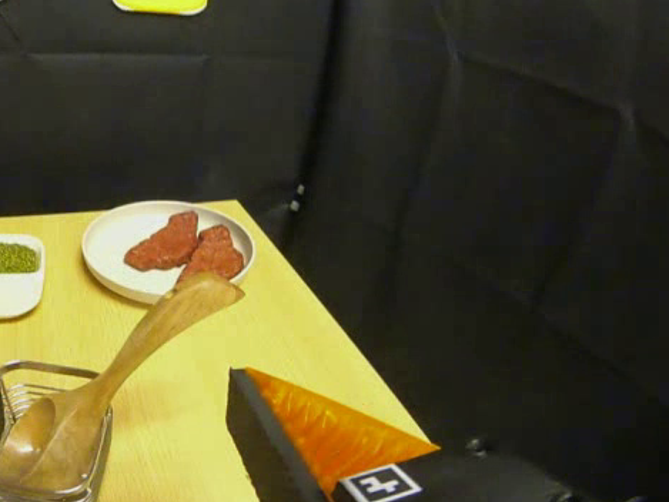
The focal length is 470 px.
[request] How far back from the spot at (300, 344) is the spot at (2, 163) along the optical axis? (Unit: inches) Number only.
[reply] 3.9
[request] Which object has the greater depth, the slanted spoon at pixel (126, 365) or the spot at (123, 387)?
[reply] spot at (123, 387)
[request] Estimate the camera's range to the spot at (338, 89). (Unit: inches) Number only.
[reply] 33.8
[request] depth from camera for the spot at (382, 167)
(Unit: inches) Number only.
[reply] 33.6
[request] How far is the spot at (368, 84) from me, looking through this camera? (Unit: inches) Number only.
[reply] 32.3
